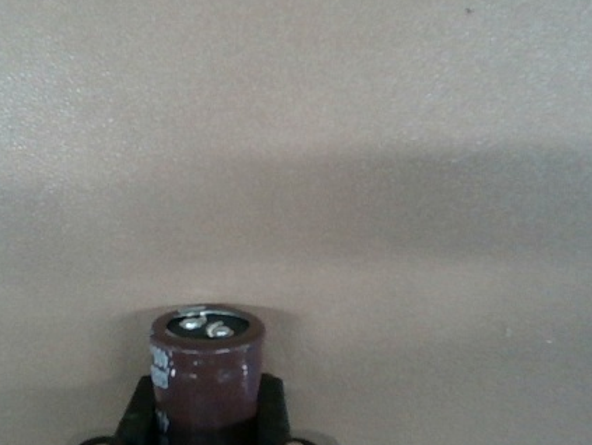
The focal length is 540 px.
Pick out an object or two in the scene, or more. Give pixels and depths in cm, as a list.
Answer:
- dark brown cylindrical electrolytic capacitor (205, 388): 12.3 cm

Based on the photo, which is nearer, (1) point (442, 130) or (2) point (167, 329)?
(2) point (167, 329)

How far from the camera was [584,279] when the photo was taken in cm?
16.2

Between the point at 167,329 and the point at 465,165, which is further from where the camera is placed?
the point at 465,165

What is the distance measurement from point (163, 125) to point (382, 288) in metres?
0.078

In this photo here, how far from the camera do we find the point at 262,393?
0.485 ft

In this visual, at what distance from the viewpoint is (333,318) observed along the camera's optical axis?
159 millimetres

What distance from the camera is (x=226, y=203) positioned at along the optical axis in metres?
0.152

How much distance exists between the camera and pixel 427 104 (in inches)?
5.99

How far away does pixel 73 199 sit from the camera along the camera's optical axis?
0.150 metres

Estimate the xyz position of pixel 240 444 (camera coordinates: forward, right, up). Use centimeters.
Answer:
(12.9, -1.4, -5.3)

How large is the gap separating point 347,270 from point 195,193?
0.049 metres

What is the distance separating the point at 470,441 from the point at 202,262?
0.316ft

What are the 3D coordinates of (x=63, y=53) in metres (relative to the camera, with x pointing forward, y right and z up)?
(0.144, -0.064, 0.047)

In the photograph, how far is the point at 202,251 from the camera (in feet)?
0.504

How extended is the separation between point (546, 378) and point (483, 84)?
0.285 ft

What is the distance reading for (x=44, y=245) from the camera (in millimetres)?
151
